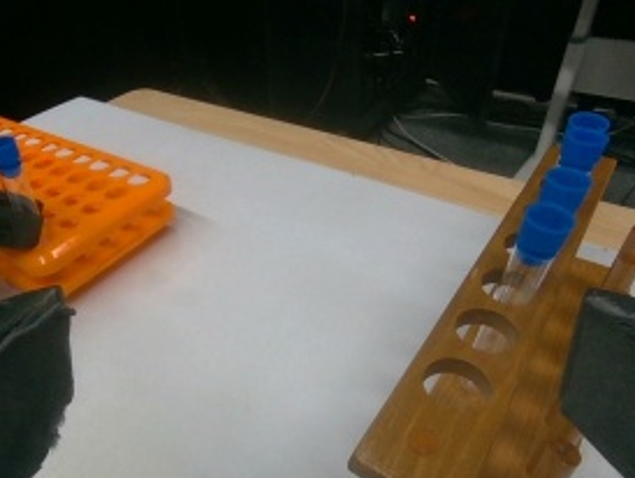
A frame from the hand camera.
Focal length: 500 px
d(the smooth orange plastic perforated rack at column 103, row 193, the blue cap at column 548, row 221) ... 28.5 centimetres
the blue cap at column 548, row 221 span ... 2.2 centimetres
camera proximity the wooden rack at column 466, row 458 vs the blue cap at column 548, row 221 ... the wooden rack
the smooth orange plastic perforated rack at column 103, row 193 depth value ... 36.1 centimetres
